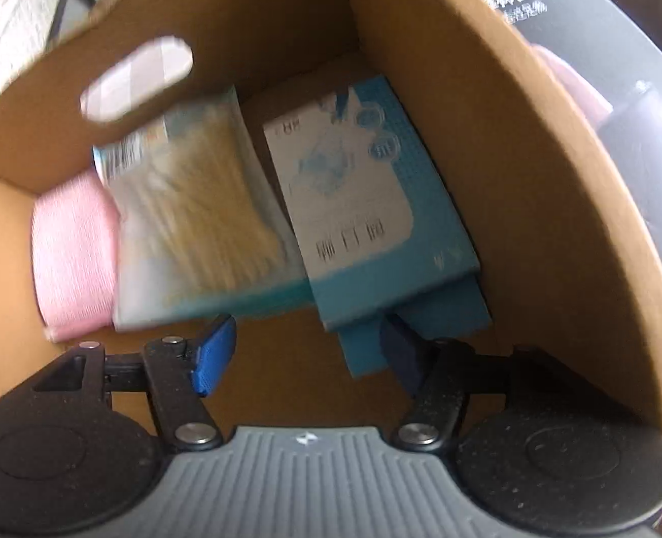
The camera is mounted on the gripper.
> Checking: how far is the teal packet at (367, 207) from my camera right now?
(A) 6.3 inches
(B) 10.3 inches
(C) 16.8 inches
(A) 6.3 inches
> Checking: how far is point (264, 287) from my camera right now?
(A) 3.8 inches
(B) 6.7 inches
(B) 6.7 inches
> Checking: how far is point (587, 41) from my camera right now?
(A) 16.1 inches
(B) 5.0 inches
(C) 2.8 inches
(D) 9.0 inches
(D) 9.0 inches
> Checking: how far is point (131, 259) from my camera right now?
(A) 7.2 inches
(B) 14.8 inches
(A) 7.2 inches
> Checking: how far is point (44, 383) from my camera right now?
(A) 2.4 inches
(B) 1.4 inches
(A) 2.4 inches
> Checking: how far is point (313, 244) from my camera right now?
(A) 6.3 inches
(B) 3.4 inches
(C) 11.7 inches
(A) 6.3 inches
